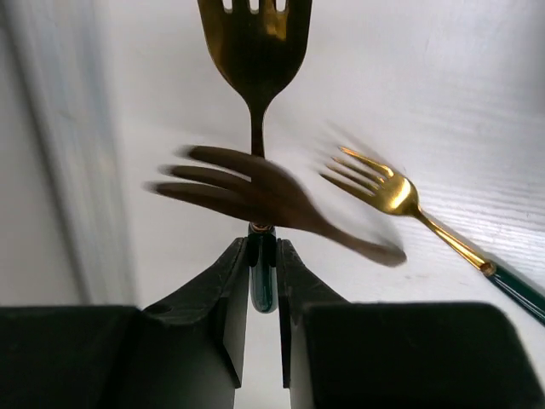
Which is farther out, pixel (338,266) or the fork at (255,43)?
pixel (338,266)

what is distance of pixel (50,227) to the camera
0.291 m

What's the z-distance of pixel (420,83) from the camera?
0.163 m

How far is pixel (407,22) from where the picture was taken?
0.154 m

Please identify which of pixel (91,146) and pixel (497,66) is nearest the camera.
pixel (497,66)

